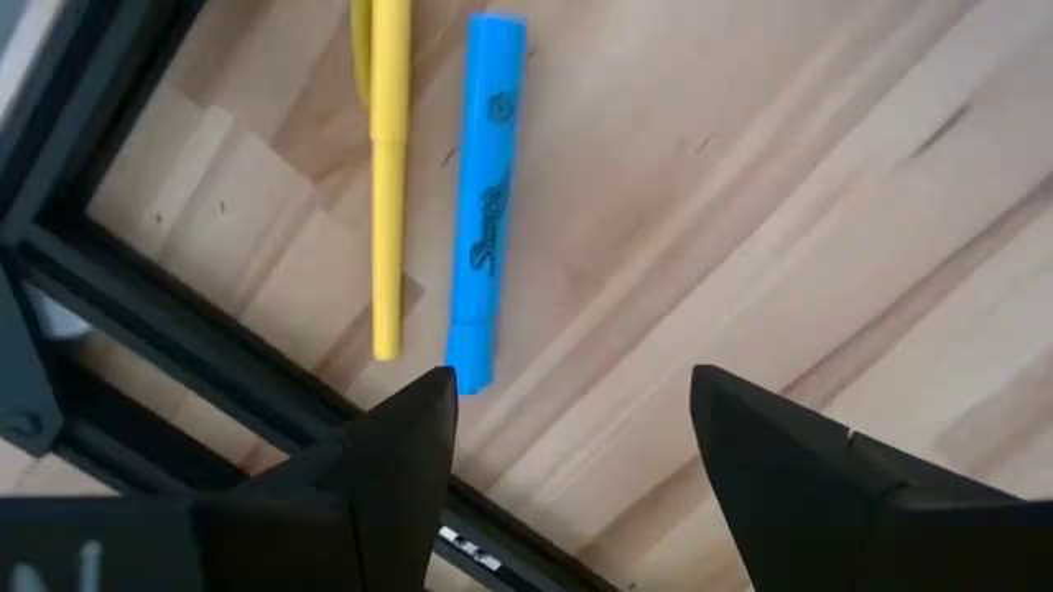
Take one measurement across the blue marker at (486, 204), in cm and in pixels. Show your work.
Real size ≈ 1.6 cm
Edges: (457, 202), (508, 207)
Size in pixels = √((508 − 457)² + (207 − 202)²) = 51 px
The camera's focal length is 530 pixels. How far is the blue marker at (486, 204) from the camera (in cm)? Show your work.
Distance = focal length × real size / size in pixels = 530 × 1.6 / 51 = 16.6 cm
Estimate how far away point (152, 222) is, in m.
0.184
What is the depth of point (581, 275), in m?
0.187
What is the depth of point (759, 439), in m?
0.081
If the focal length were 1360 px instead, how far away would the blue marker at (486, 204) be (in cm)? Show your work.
Distance = focal length × real size / size in pixels = 1360 × 1.6 / 51 = 42.7 cm
